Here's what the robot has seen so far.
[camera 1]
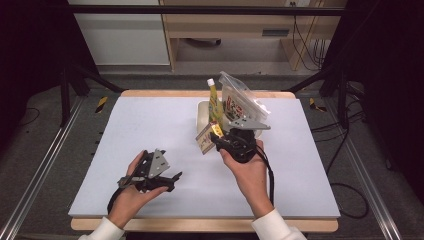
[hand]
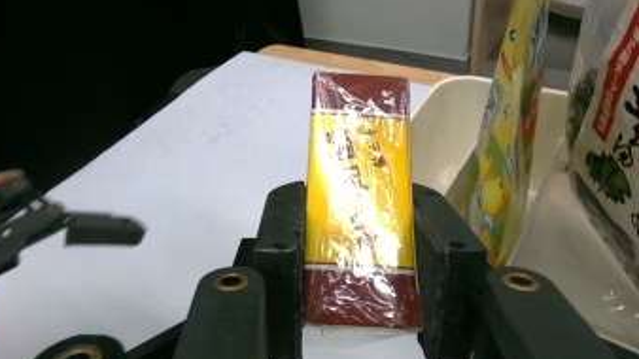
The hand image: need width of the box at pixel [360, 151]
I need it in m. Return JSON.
{"result_m": 0.024}
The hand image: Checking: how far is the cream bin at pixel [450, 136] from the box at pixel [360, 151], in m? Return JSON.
{"result_m": 0.253}
